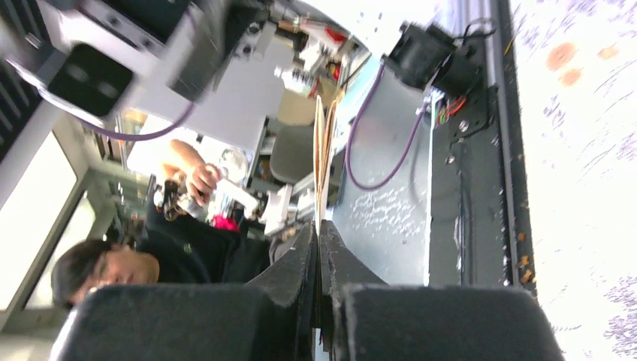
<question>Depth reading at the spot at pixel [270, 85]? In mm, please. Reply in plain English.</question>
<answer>2516 mm from the camera.</answer>
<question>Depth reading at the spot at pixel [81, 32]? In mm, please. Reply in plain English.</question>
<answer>201 mm from the camera.</answer>
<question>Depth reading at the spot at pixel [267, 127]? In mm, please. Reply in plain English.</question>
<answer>2481 mm from the camera.</answer>
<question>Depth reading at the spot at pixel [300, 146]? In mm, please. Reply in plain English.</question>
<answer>1769 mm from the camera.</answer>
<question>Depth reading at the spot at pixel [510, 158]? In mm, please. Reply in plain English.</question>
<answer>420 mm from the camera.</answer>
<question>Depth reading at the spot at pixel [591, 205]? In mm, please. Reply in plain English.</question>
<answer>316 mm from the camera.</answer>
